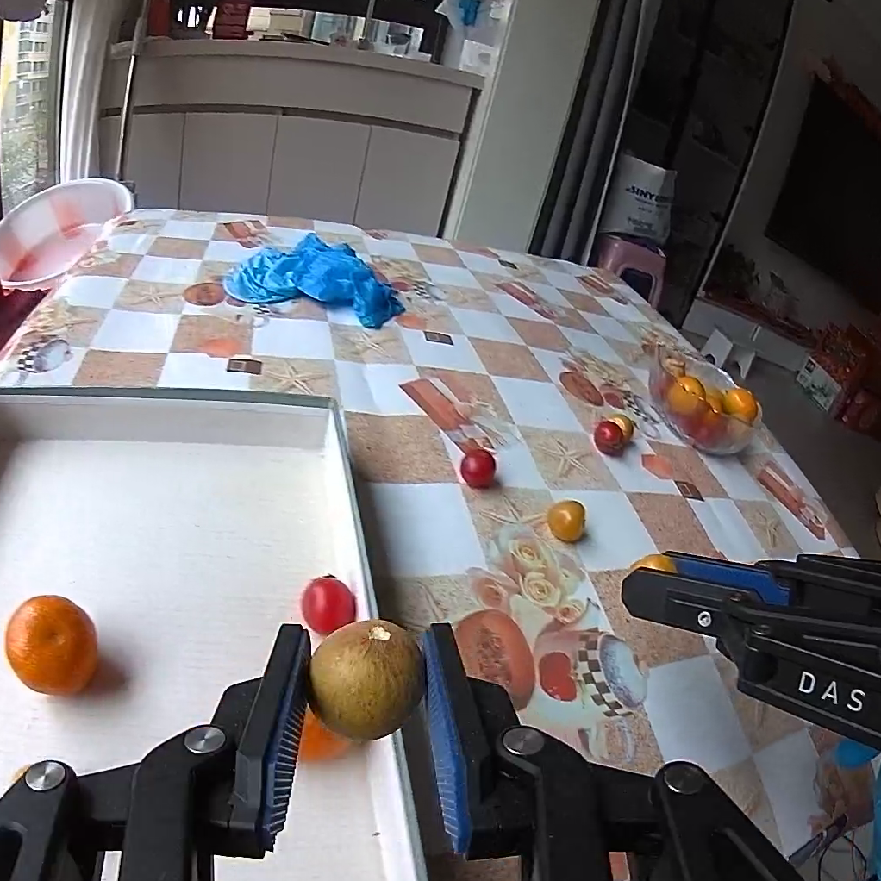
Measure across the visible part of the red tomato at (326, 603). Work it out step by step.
Physical span ≈ 2.2 cm
Endpoints: (302, 616), (350, 591)
Span in the image = √((350 − 302)² + (616 − 591)²) = 54 px
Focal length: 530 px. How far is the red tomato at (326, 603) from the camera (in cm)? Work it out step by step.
Distance = focal length × physical span / span in the image = 530 × 2.2 / 54 = 21.6 cm
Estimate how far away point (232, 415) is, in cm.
28.9
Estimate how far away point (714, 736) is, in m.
0.214
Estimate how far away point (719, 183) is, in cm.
167.8
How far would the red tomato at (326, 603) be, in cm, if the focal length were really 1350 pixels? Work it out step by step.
Distance = focal length × physical span / span in the image = 1350 × 2.2 / 54 = 55.0 cm
